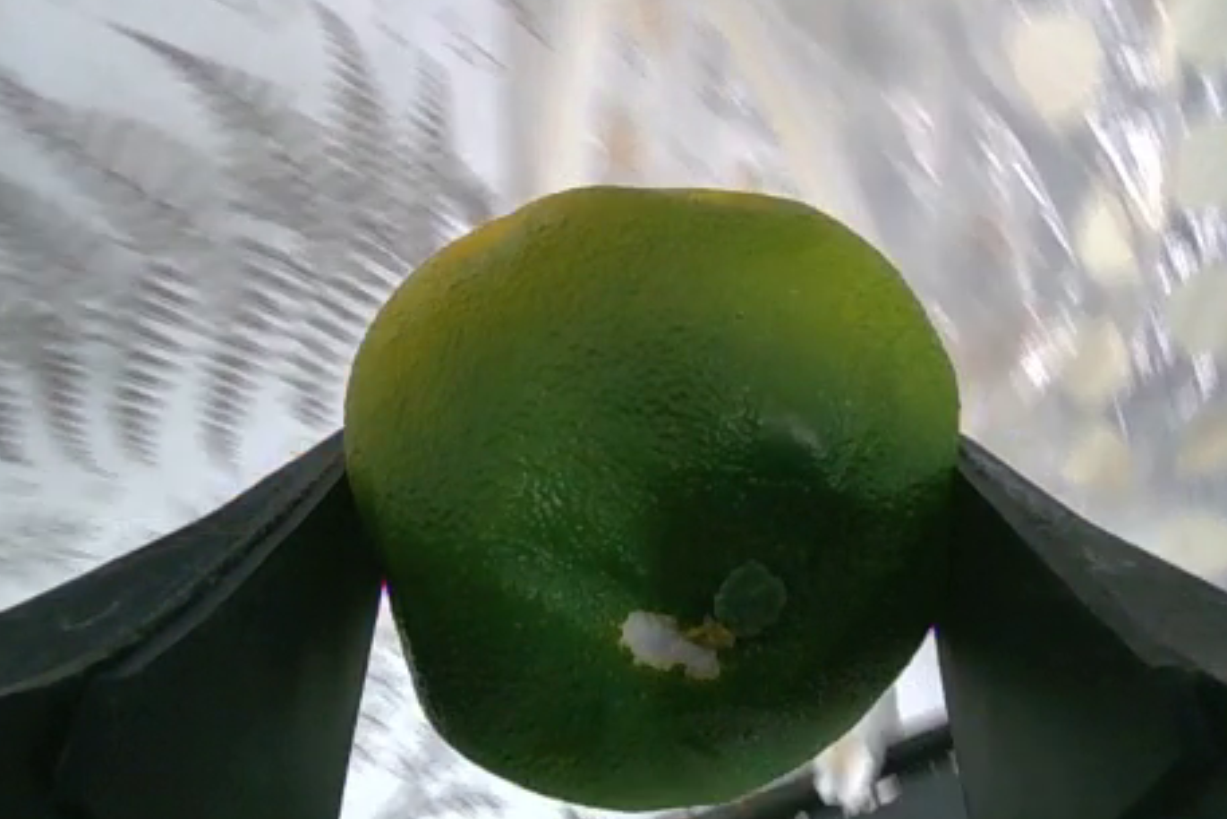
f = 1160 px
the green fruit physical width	0.061 m
